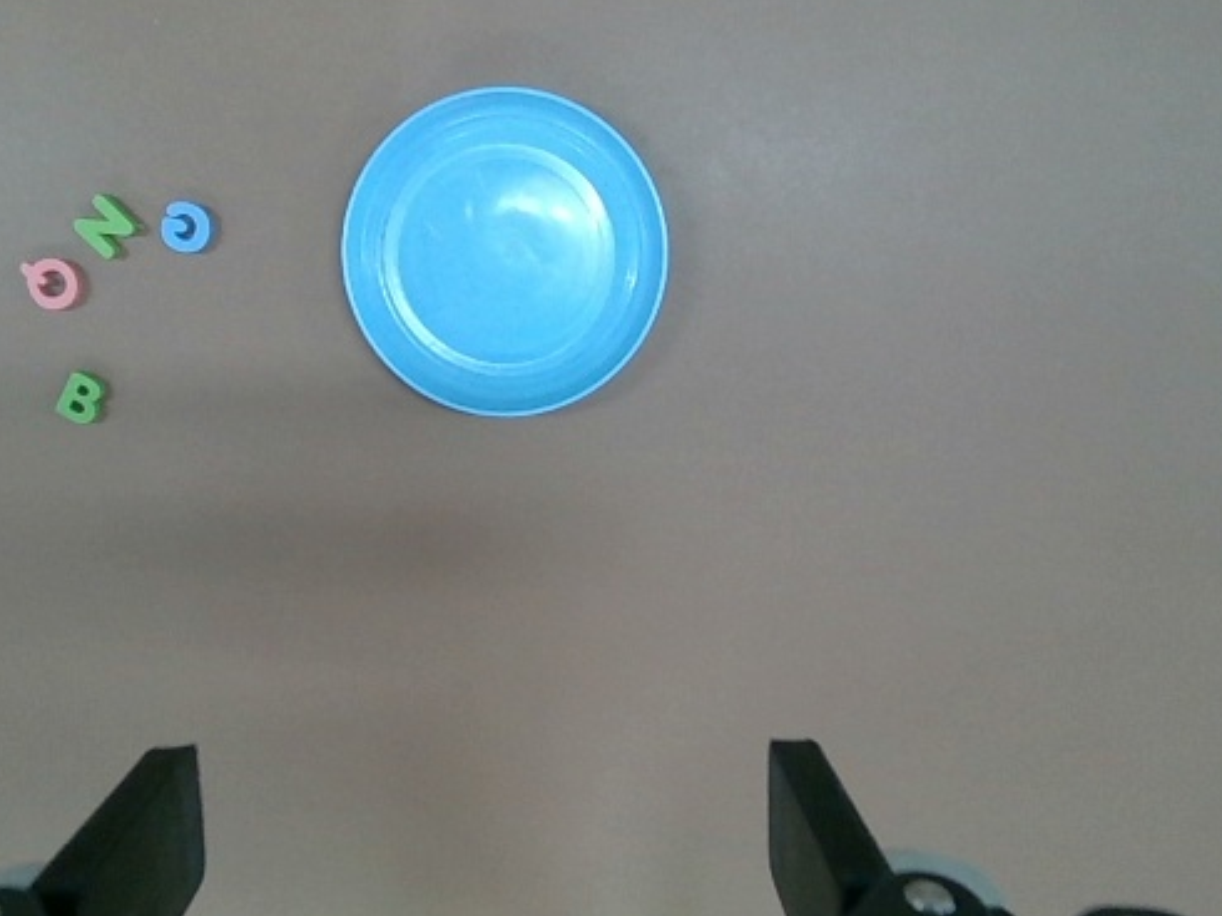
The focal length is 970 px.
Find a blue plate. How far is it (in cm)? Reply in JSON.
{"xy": [503, 247], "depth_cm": 60.3}
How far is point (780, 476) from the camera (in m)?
0.623
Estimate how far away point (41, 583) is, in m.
0.650
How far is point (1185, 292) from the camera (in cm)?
59.7
